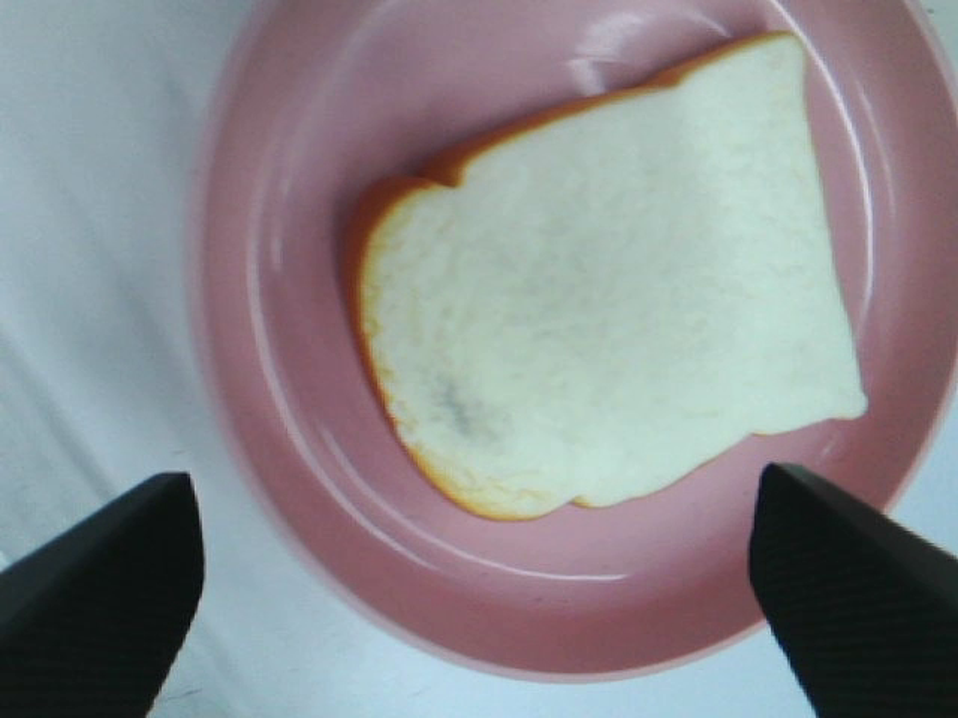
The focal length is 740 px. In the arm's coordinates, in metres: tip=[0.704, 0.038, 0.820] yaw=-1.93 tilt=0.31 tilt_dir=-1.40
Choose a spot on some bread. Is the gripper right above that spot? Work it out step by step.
Bread: pixel (596, 299)
Going straight down, the gripper lands at: (405, 406)
Offset right in the picture ≈ 0.047 m
Offset up in the picture ≈ 0.025 m
Picture right, in the arm's axes = (cos(yaw), sin(yaw)) = (cos(-1.93), sin(-1.93)) = (-0.352, -0.936)
Picture up, in the arm's axes = (-sin(yaw), cos(yaw)) = (0.936, -0.352)
Move = offset right × picture right + offset up × picture up = 0.047 × (-0.352, -0.936) + 0.025 × (0.936, -0.352) = (0.007, -0.053) m
New position = tip + move = (0.704, 0.038) + (0.007, -0.053) = (0.711, -0.015) m
Distance to move = √(0.007² + (-0.053)²) = 0.053 m
Lined up (within 0.02 m)? 0.053 ≥ 0.02, so no
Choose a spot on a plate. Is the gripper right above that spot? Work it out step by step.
Plate: pixel (340, 93)
Going straight down, the gripper lands at: (405, 406)
Offset right in the picture ≈ -0.011 m
Offset up in the picture ≈ 0.073 m
Picture right, in the arm's axes = (cos(yaw), sin(yaw)) = (cos(-1.93), sin(-1.93)) = (-0.352, -0.936)
Picture up, in the arm's axes = (-sin(yaw), cos(yaw)) = (0.936, -0.352)
Move = offset right × picture right + offset up × picture up = -0.011 × (-0.352, -0.936) + 0.073 × (0.936, -0.352) = (0.072, -0.015) m
New position = tip + move = (0.704, 0.038) + (0.072, -0.015) = (0.776, 0.023) m
Distance to move = √(0.072² + (-0.015)²) = 0.074 m
Lined up (within 0.02 m)? 0.074 ≥ 0.02, so no
